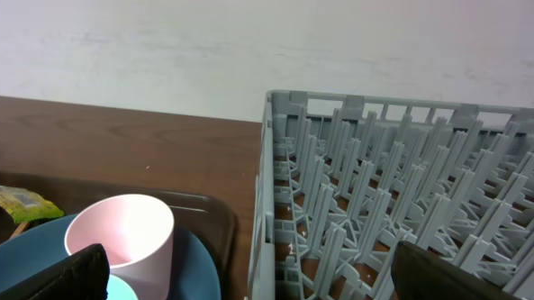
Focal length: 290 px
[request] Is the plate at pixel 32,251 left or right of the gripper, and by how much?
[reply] Around 183 mm left.
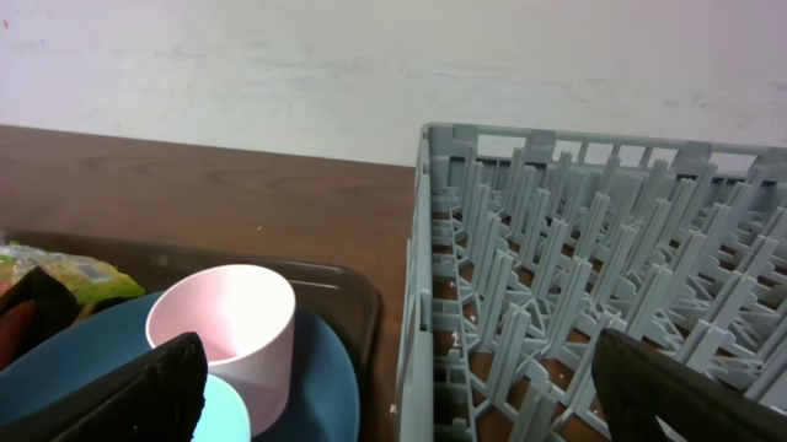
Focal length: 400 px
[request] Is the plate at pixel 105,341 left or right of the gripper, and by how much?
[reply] Around 182 mm left.
